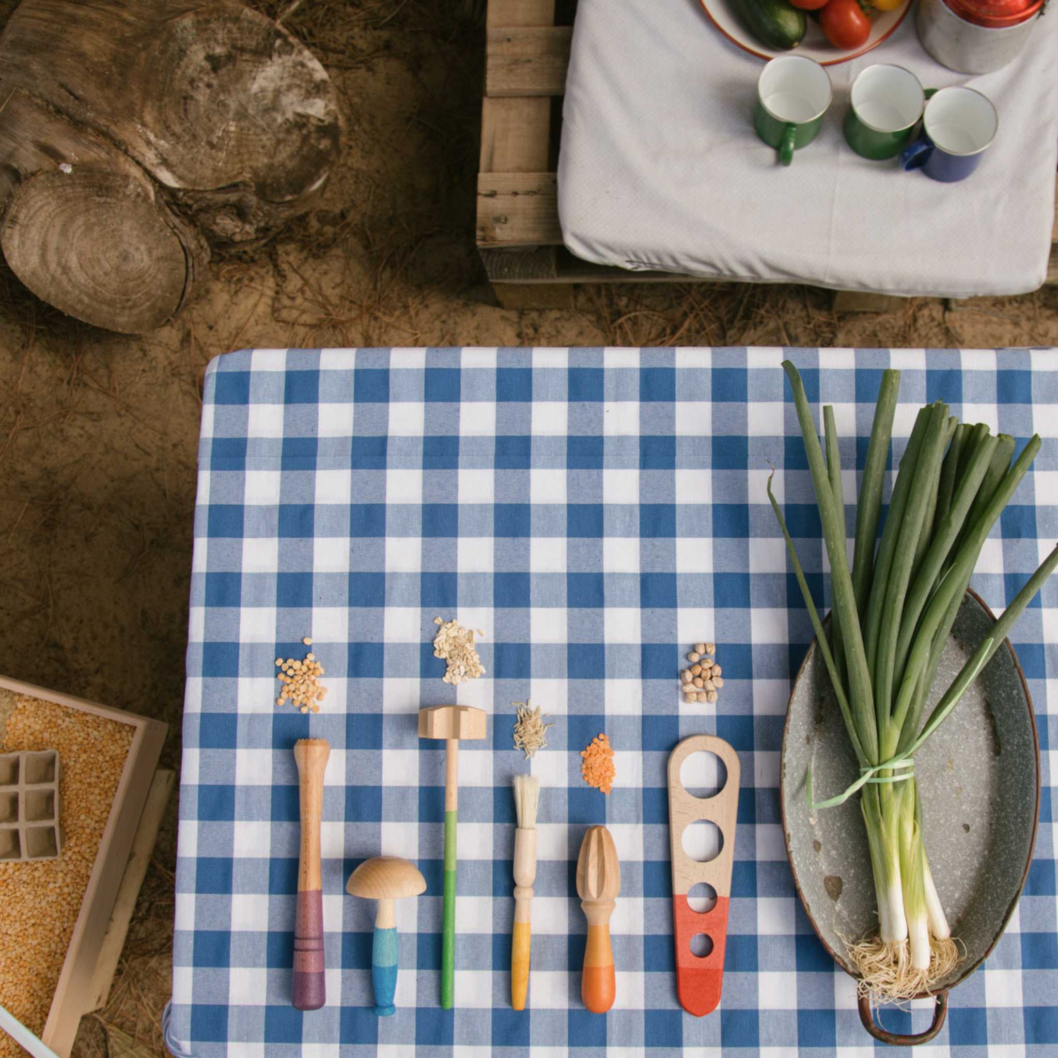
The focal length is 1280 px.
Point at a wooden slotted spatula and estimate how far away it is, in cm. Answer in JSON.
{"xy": [694, 872], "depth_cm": 95.8}
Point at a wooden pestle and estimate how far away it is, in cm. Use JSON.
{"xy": [309, 878], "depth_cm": 95.0}
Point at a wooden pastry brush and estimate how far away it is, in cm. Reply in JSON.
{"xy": [524, 886], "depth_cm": 95.5}
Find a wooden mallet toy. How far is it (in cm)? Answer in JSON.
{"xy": [451, 735], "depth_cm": 95.1}
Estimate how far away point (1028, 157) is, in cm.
117.1
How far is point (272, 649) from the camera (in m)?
1.00
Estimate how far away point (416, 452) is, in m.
1.02
